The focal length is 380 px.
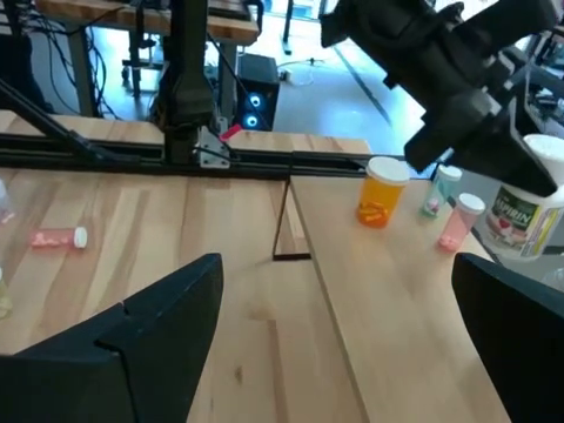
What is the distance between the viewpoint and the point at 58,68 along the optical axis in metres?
1.754

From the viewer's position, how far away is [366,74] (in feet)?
12.499

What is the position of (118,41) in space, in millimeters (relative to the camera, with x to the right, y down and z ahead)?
(-1227, -1280, 2942)

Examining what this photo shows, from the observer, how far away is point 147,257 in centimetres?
52.2

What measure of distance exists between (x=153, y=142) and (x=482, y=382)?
644 mm

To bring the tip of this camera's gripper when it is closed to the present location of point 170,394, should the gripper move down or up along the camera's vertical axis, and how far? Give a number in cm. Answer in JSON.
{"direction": "down", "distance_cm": 1.9}

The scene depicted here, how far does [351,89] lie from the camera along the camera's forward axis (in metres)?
3.408

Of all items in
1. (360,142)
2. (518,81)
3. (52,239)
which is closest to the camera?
(518,81)

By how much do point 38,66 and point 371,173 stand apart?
1876 millimetres

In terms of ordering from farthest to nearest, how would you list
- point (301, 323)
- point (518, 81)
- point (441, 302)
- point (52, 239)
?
point (52, 239) > point (301, 323) > point (441, 302) > point (518, 81)

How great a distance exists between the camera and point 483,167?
0.863 ft

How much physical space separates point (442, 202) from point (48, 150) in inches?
24.21

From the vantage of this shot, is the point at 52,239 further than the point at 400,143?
No

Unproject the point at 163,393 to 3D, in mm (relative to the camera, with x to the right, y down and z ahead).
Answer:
(-22, 34, 74)

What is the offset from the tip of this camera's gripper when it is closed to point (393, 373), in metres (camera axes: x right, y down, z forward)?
(0.064, 0.102, 0.169)

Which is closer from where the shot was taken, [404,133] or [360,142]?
[360,142]

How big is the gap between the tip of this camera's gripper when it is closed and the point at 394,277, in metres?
0.264

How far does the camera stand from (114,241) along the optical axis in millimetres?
536

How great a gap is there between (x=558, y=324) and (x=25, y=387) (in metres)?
0.080

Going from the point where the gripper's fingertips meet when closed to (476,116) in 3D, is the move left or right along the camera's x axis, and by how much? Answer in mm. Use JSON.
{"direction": "right", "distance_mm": 90}

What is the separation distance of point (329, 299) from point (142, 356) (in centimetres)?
27.0

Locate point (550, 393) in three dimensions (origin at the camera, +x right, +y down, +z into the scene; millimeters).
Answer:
(50, 34, 67)

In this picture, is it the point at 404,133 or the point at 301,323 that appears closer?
the point at 301,323

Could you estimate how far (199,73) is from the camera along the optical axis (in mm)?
577

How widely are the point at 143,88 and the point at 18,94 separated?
232.9 cm

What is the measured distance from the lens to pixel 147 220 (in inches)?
22.77

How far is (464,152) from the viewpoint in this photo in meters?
0.255
